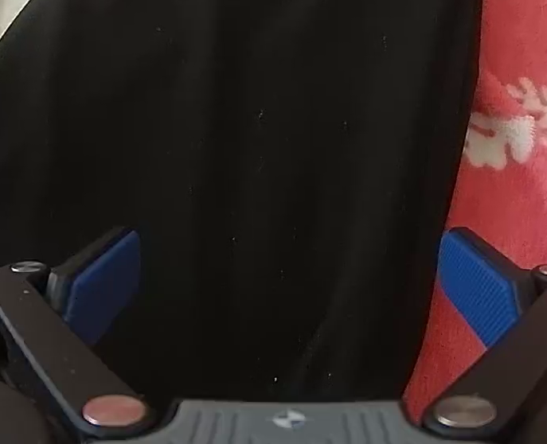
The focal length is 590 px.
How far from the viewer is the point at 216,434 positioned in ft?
0.197

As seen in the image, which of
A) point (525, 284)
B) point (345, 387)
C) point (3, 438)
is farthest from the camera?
point (345, 387)

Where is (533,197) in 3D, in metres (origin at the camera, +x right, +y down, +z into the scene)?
(0.110, -0.007, 0.236)

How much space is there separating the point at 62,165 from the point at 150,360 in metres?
0.086

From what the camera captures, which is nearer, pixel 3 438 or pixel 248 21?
pixel 3 438

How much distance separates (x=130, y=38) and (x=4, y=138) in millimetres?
74

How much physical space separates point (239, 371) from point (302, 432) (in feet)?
0.505

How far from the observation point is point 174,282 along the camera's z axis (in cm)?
21.8

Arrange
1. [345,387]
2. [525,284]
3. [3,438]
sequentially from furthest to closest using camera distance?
[345,387], [525,284], [3,438]

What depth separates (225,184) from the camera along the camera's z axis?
0.764ft

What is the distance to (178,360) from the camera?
0.209 m

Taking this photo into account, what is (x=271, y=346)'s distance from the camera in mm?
214

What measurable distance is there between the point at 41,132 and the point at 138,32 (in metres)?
0.066

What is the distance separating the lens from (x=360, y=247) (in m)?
0.224

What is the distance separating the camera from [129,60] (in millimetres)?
250

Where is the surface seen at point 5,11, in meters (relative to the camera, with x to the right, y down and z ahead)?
(-0.139, -0.102, 0.269)

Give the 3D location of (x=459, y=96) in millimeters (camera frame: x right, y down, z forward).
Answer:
(82, -53, 248)

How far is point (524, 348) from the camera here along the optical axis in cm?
7.2

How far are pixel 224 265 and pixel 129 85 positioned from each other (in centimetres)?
8.9

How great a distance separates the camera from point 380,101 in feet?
0.817

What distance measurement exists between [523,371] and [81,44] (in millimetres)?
240

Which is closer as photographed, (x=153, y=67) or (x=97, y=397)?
(x=97, y=397)

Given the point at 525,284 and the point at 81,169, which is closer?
the point at 525,284
